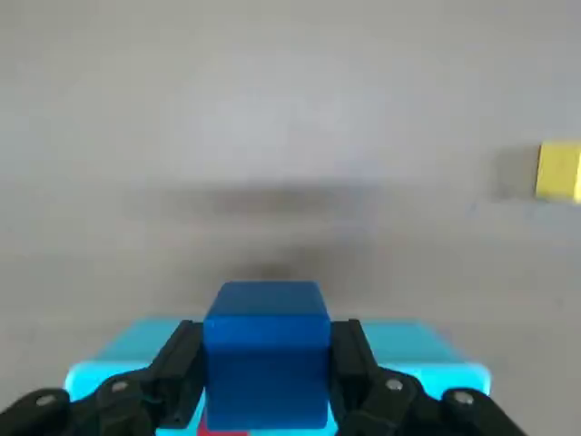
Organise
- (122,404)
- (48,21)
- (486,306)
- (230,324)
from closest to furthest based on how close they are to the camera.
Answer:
1. (122,404)
2. (230,324)
3. (48,21)
4. (486,306)

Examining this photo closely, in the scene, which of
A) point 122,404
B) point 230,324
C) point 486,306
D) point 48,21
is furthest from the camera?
point 486,306

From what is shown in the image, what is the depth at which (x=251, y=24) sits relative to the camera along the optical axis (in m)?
0.31

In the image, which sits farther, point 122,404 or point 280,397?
point 280,397

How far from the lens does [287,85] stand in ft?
1.04

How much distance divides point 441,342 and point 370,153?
18.0 centimetres

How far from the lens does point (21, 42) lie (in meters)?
0.30

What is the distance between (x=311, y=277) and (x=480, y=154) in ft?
0.66

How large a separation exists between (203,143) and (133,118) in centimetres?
6.6

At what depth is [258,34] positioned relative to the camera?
1.010ft

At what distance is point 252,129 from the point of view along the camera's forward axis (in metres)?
0.32

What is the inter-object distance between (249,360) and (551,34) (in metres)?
0.38

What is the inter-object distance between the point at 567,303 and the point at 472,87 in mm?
248

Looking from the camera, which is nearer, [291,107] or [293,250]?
[291,107]

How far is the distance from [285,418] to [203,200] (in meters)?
0.24

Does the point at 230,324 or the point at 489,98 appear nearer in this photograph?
the point at 230,324

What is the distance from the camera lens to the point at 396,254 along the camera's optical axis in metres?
0.35

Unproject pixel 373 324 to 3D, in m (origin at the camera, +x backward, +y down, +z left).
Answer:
(-0.347, 0.102, -0.079)

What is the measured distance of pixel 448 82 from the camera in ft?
1.05

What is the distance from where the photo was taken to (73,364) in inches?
14.08

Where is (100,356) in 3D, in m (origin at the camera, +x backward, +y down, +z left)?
(-0.264, 0.102, 0.146)

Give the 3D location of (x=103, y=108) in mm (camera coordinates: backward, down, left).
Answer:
(-314, -102, 171)

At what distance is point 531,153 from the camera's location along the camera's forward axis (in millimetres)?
336
